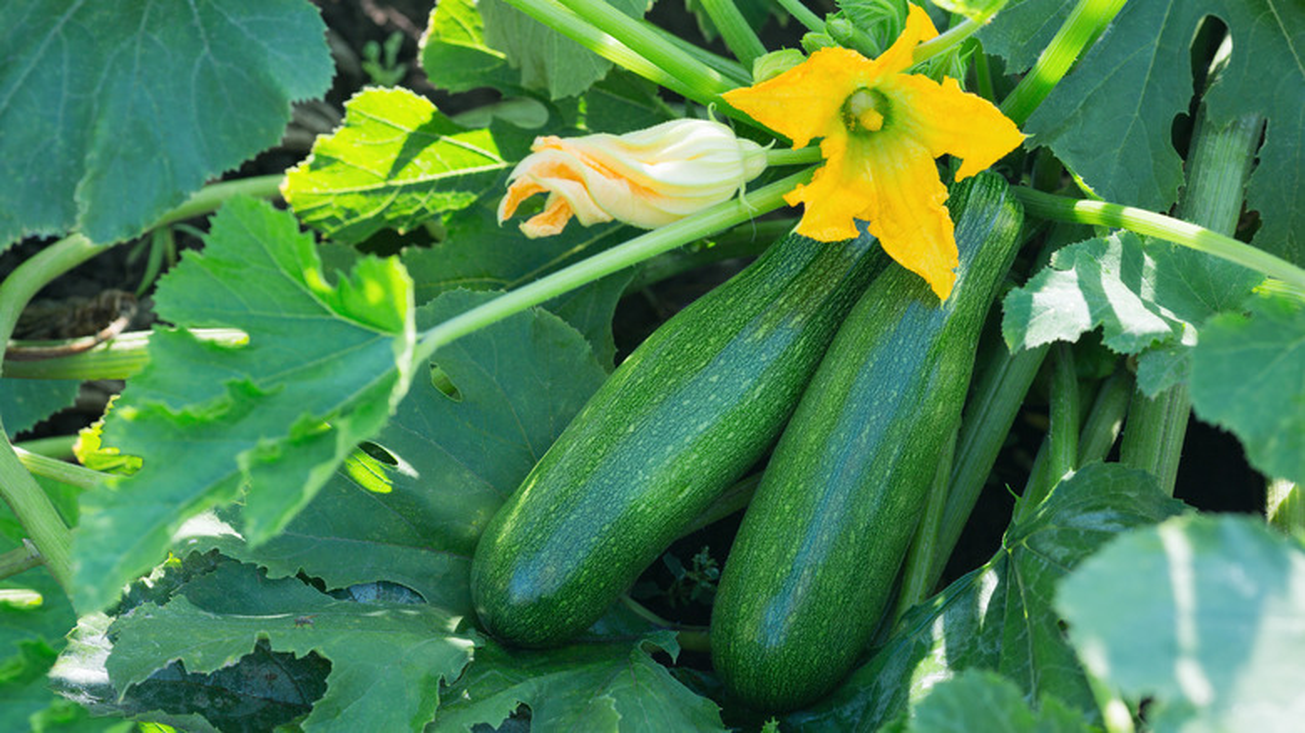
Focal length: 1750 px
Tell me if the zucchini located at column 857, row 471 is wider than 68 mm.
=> No.
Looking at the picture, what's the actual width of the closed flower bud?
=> 31 mm.
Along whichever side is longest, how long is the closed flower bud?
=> 89 mm.
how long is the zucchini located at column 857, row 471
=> 204 mm.
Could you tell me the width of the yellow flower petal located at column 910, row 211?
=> 28 mm.
